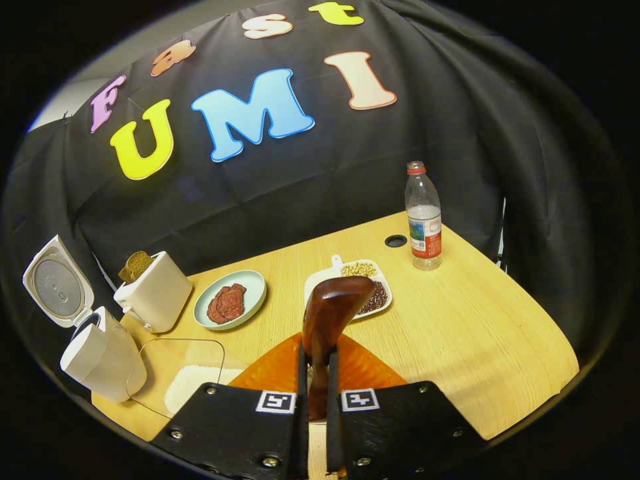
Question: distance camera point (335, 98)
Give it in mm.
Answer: 524 mm

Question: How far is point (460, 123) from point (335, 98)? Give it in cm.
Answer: 40.6 cm

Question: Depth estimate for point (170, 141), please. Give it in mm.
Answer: 527 mm

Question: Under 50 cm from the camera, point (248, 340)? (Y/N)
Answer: Y

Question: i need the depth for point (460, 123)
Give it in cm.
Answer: 47.5 cm

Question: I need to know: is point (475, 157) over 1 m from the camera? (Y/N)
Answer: N

